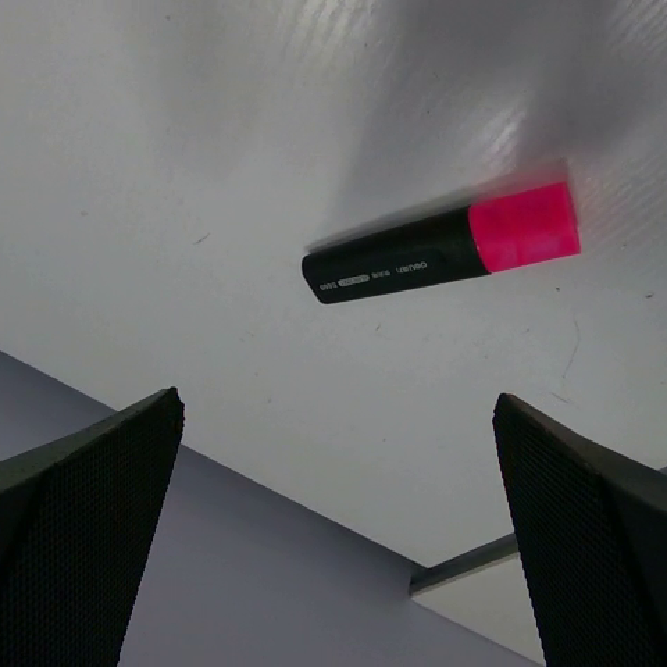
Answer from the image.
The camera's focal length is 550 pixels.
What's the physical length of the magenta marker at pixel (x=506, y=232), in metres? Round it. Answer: 0.10 m
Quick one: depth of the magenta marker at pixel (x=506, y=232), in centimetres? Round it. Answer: 18 cm
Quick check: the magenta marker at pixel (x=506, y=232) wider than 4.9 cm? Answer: nope
